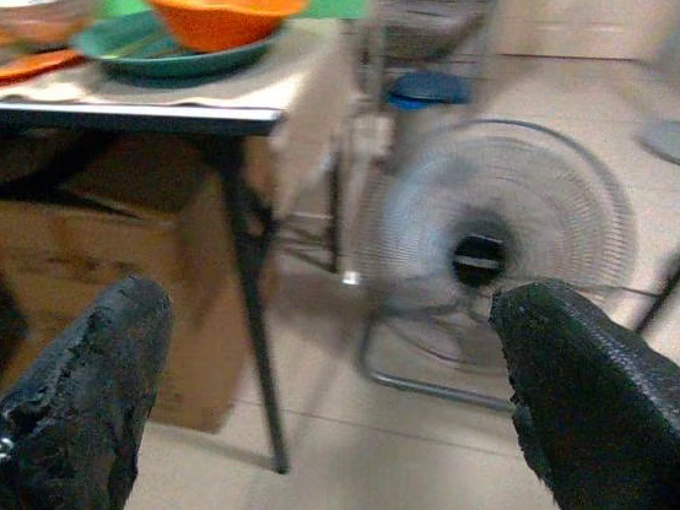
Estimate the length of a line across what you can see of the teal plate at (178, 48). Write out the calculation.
Physical size ~ 19.5 cm
Edge pixels: (79, 33), (253, 61)
Size in pixels = sqrt((253 - 79)**2 + (61 - 33)**2) = 176 px
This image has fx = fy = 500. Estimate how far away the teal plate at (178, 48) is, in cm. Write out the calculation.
Depth = focal length * physical size / size in pixels = 500 * 19.5 / 176 = 55.4 cm
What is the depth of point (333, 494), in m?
0.869
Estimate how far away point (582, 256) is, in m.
0.815
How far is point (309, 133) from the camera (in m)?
0.542
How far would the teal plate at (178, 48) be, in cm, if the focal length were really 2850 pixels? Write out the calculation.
Depth = focal length * physical size / size in pixels = 2850 * 19.5 / 176 = 315.8 cm
